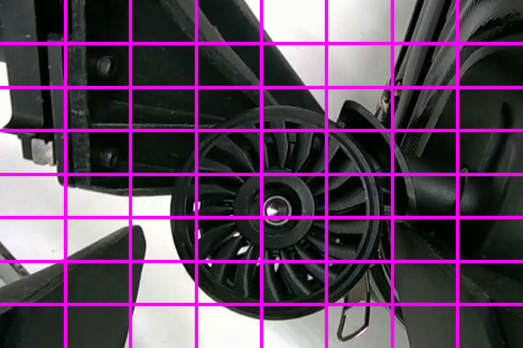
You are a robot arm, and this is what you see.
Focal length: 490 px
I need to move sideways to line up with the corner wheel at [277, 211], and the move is 0.003 metres to the right.
